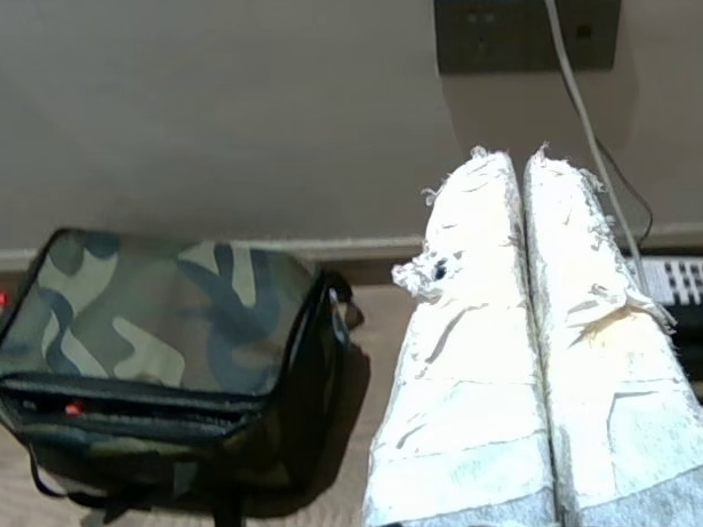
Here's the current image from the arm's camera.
Point (598,55) is at a depth of 69.5 centimeters.
Measured from the camera, the bag @ (160,328) is 74.9 centimeters away.
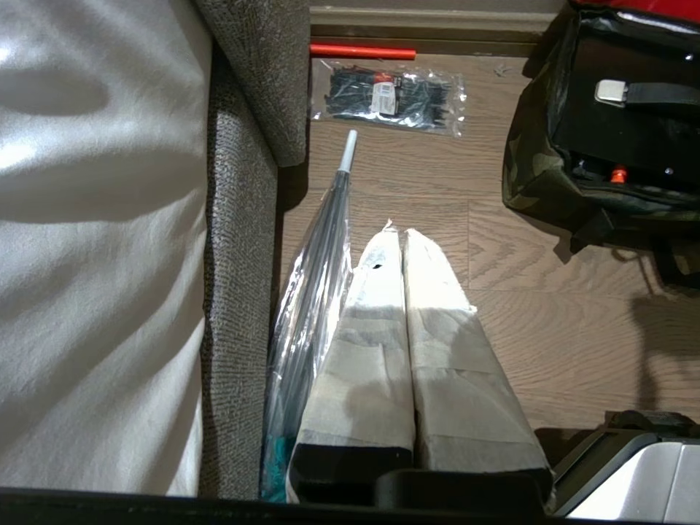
Point (15,118) is at a depth of 16.5 centimeters.
Measured from the camera, point (22,354) is 16.8 centimeters away.
